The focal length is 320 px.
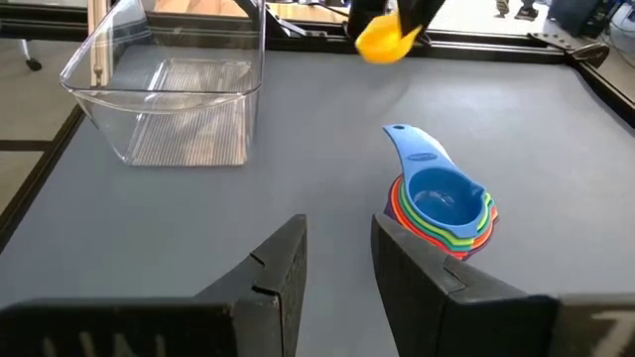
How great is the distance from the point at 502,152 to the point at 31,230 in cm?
48.6

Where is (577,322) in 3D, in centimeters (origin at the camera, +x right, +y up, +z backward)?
(2.9, -1.6, -3.5)

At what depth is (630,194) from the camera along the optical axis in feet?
1.176

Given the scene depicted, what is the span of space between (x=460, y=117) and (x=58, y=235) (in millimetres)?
458

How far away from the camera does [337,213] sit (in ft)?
1.009

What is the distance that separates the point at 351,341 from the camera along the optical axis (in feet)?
0.763

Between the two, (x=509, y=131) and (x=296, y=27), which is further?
(x=296, y=27)

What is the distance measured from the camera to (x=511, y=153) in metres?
0.390

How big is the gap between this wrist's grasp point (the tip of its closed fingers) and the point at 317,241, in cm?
18.0

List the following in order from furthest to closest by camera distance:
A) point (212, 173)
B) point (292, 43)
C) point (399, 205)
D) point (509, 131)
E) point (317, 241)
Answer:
point (292, 43)
point (509, 131)
point (212, 173)
point (317, 241)
point (399, 205)

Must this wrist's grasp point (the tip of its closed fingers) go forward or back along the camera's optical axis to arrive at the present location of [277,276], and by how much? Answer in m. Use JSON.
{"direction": "back", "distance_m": 0.044}

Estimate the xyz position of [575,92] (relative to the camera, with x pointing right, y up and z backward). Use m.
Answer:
(0.406, 0.134, -0.498)

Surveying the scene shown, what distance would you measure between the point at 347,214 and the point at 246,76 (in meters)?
0.256

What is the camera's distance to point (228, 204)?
303 mm

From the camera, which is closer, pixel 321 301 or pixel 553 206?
pixel 321 301

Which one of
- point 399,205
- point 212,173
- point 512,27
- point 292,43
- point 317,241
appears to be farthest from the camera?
point 512,27

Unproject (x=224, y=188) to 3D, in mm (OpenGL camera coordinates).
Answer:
(-89, -10, -316)

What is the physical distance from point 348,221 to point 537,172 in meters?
0.240

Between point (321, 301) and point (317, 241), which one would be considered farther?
point (317, 241)

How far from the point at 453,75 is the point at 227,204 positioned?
15.91 inches

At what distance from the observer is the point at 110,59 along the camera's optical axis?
33.3 cm

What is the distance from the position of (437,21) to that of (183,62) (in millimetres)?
449

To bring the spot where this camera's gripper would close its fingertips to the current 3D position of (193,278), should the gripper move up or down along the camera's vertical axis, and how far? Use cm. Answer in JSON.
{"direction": "down", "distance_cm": 6.0}

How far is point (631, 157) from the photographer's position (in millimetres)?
405

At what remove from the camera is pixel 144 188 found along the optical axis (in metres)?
0.307

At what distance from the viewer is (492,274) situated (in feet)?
0.914

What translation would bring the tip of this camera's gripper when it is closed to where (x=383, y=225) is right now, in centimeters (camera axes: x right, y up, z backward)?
(0.9, 0.5, 1.4)
